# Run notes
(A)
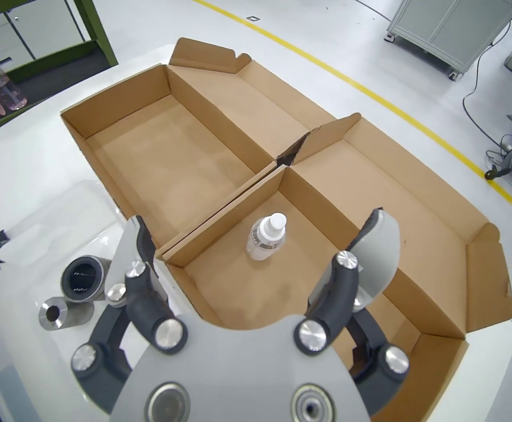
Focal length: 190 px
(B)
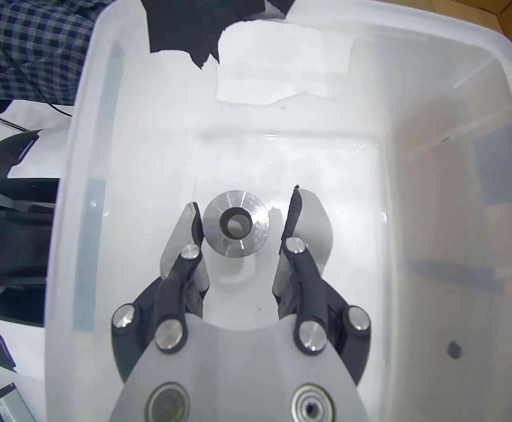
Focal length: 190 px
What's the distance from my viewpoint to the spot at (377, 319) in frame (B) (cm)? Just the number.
14.7
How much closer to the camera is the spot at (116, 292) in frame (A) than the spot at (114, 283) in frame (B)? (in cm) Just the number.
6.5
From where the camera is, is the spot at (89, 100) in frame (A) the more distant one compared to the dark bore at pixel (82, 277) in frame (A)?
Yes
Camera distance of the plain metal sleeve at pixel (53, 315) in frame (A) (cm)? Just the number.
20.8
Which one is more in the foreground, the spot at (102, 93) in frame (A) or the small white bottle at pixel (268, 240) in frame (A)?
small white bottle at pixel (268, 240) in frame (A)
